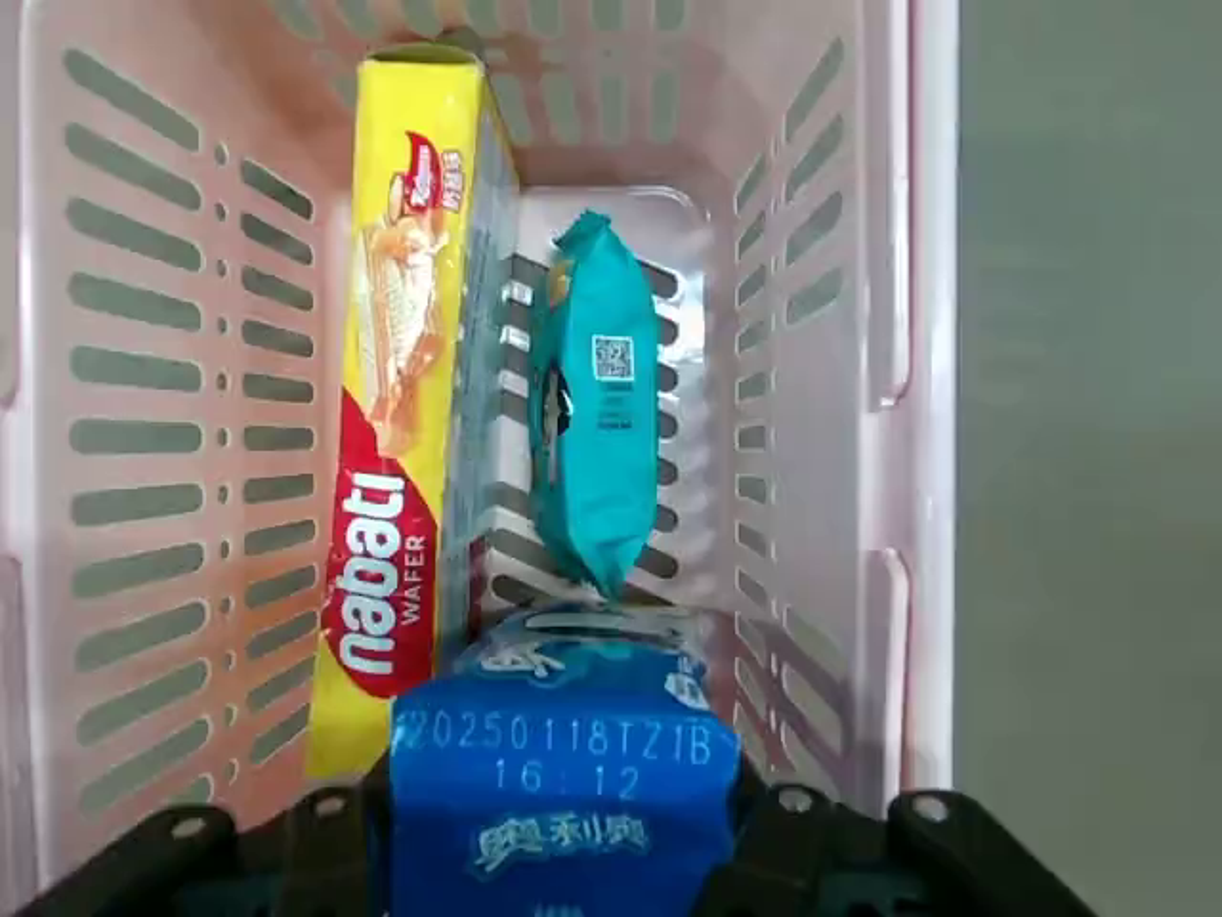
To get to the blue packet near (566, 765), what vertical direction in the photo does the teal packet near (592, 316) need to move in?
down
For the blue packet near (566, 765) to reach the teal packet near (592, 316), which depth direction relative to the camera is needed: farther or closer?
farther
